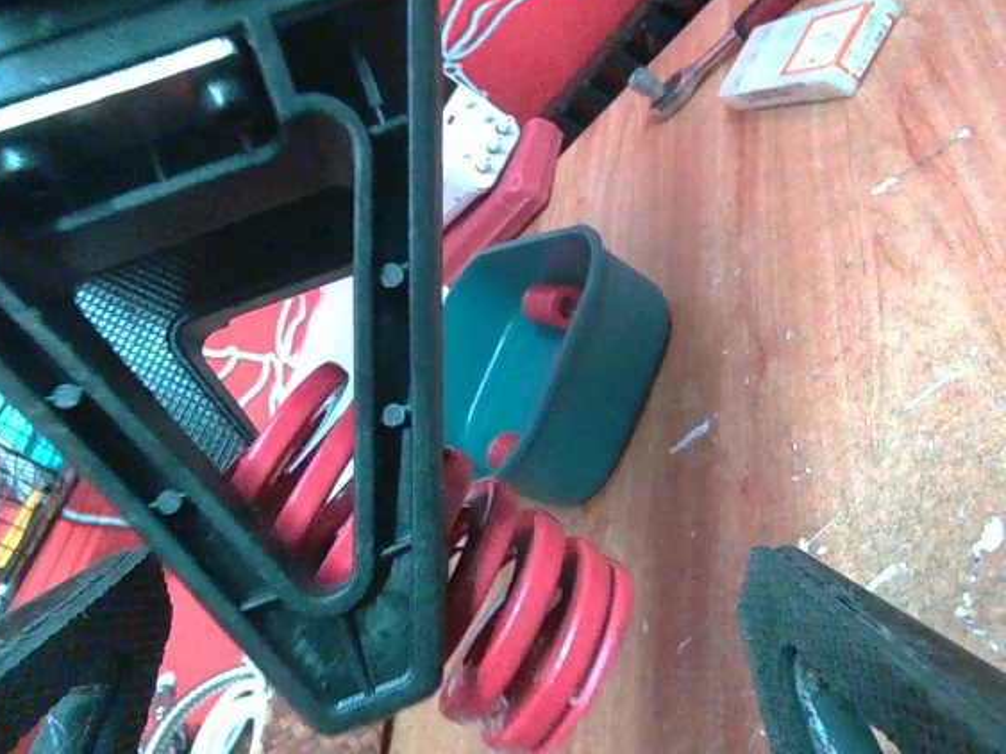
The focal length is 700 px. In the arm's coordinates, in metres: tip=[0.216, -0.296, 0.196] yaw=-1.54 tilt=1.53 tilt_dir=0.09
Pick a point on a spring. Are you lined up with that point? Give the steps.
Spring: pixel (531, 651)
Where the gripper would land if lowered straight down: (451, 578)
Error right in the image ≈ 0.009 m
Error up in the image ≈ -0.014 m
Image right, in the arm's axes = (cos(yaw), sin(yaw)) = (cos(-1.54), sin(-1.54)) = (0.031, -1.000)
Image up, in the arm's axes = (-sin(yaw), cos(yaw)) = (1.000, 0.031)
Move = error right × image right + error up × image up = 0.009 × (0.031, -1.000) + (-0.014) × (1.000, 0.031) = (-0.014, -0.009) m
Target = tip + move = (0.216, -0.296) + (-0.014, -0.009) = (0.202, -0.305) m
Distance to move = √((-0.014)² + (-0.009)²) = 0.017 m
Lined up (within 0.02 m)? 0.017 < 0.02, so yes
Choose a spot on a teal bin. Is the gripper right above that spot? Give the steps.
Teal bin: pixel (544, 397)
Where the gripper would land if lowered straight down: (451, 578)
Error right in the image ≈ -0.086 m, after correcting for the viewing angle (in raw pixels, the point is right of the landing spot)
Error up in the image ≈ 0.222 m
Image right, in the arm's axes = (cos(yaw), sin(yaw)) = (cos(-1.54), sin(-1.54)) = (0.031, -1.000)
Image up, in the arm's axes = (-sin(yaw), cos(yaw)) = (1.000, 0.031)
Move = error right × image right + error up × image up = -0.086 × (0.031, -1.000) + 0.222 × (1.000, 0.031) = (0.219, 0.093) m
Target = tip + move = (0.216, -0.296) + (0.219, 0.093) = (0.435, -0.203) m
Distance to move = √(0.219² + 0.093²) = 0.238 m
Lined up (within 0.02 m)? 0.238 ≥ 0.02, so no
